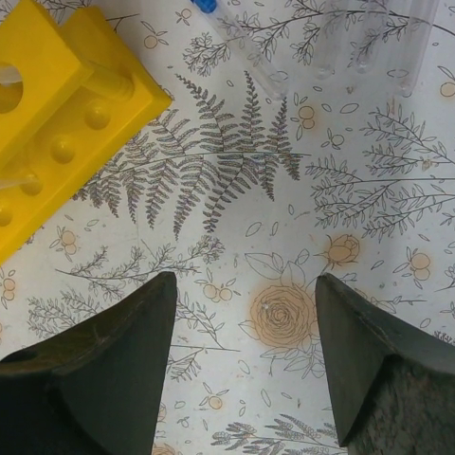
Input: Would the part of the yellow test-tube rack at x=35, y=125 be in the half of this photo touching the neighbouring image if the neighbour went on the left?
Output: yes
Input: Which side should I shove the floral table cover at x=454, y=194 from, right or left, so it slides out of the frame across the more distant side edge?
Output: right
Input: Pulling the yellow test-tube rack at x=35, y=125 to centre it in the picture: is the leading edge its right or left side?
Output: right
